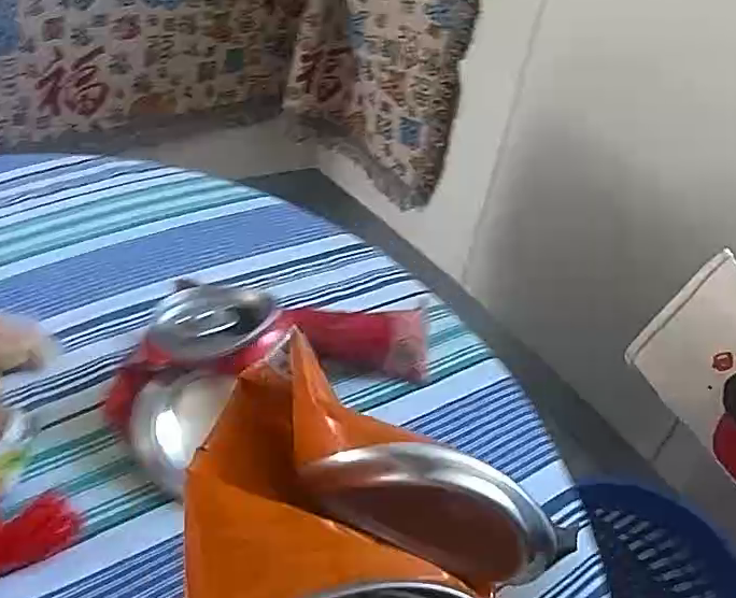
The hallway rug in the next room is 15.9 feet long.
1. Does the camera see point (444, 345) from a shorter distance than point (199, 136)? (Y/N)
Y
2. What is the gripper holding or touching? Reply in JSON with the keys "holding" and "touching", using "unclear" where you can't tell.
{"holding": "unclear", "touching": "unclear"}
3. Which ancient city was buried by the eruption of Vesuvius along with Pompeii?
Herculaneum
4. Please tell me the depth of the crushed red can near (198, 380) as seen from the camera. Use a full sentence.
The camera is separated from the crushed red can near (198, 380) by 0.245 m.
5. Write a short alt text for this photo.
Crushed cans on a striped tabletop
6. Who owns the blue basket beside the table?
Can't tell from the photo
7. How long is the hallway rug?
The hallway rug is 15.9 feet long.
